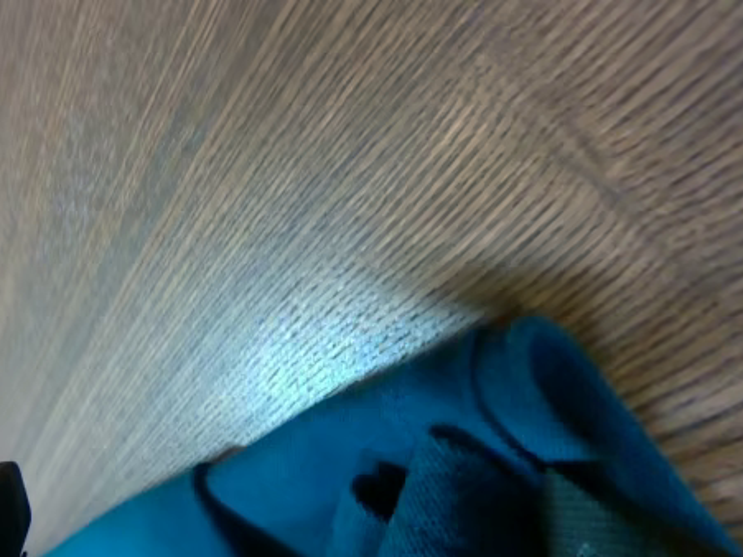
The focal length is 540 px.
**can u tell if the blue fabric at (x=374, y=500) is left or right of gripper**
right

**Suppose you drive the end effector forward by 3 cm. Would you still come up short of the blue fabric at (x=374, y=500)? Return a boolean.**
false

